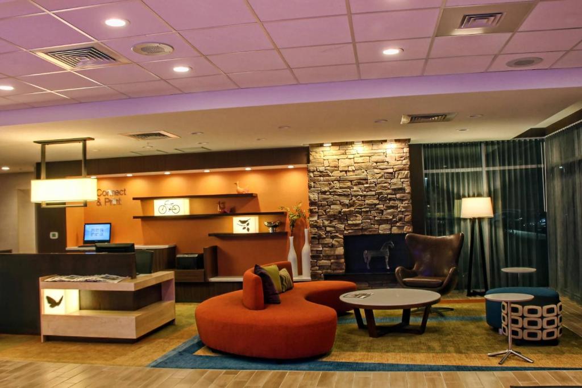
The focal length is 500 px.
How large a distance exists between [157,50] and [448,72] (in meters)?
2.90

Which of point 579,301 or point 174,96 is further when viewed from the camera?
point 579,301

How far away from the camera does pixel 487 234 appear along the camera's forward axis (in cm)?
868

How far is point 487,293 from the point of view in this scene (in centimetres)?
530

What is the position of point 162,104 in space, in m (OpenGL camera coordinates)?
(-1.45, 1.02, -5.70)

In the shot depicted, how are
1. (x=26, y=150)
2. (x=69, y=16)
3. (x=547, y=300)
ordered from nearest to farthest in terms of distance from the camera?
(x=69, y=16), (x=547, y=300), (x=26, y=150)

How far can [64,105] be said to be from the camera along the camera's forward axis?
595cm

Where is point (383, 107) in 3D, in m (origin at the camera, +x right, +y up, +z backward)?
(1.06, 1.00, -5.80)

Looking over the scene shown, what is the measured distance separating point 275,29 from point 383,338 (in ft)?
11.6

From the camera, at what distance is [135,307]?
6.15 m

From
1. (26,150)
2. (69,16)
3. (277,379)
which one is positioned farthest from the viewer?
(26,150)

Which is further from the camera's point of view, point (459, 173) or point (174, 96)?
point (459, 173)

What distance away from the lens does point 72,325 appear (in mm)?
5957

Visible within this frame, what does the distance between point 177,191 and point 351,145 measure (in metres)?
3.41

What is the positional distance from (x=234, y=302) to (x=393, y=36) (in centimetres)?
333

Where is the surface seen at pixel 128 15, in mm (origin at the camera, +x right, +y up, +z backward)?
(-1150, 1264, -3551)

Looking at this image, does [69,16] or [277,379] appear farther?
[277,379]

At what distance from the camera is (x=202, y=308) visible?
5.64 m

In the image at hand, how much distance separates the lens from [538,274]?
8492 millimetres

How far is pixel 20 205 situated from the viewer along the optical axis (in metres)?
12.4

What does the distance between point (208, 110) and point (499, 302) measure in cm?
388

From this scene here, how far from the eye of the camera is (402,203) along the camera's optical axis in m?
8.47

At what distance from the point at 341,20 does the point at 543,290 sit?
3786 mm
